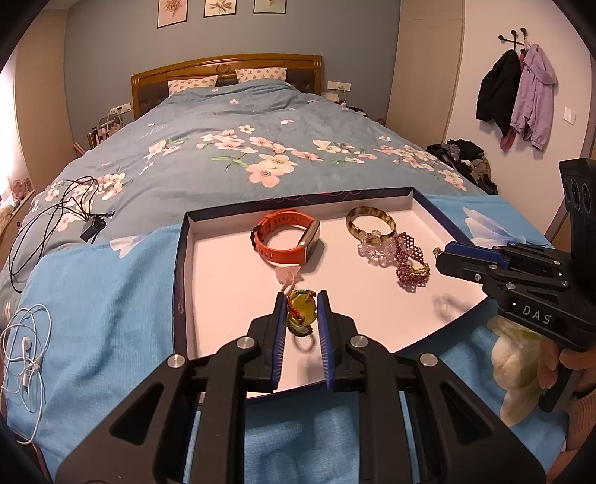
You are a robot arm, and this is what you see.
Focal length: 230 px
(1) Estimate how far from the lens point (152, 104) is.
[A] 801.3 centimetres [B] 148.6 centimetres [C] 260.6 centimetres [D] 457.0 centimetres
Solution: B
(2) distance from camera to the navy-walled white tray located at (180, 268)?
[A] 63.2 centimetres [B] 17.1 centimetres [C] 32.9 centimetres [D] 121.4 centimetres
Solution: B
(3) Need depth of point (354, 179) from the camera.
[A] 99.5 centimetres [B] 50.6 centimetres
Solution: B
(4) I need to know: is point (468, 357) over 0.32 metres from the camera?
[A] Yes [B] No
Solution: B
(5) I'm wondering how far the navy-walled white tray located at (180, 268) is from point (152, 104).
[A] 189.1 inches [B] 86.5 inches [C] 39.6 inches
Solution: B
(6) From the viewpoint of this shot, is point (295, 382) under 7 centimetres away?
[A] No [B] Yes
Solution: A
